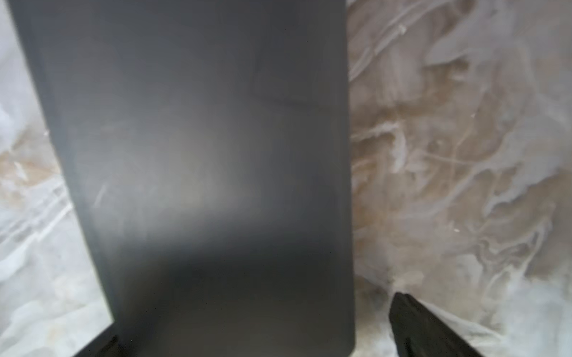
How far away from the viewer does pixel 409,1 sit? 73 millimeters.
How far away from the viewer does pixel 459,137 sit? 86 millimeters.
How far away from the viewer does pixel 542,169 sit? 91 millimeters.
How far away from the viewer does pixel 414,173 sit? 88 millimeters.
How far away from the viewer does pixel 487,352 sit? 115 millimeters.
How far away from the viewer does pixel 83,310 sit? 95 millimeters.
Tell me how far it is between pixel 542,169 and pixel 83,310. roughly 182 millimeters
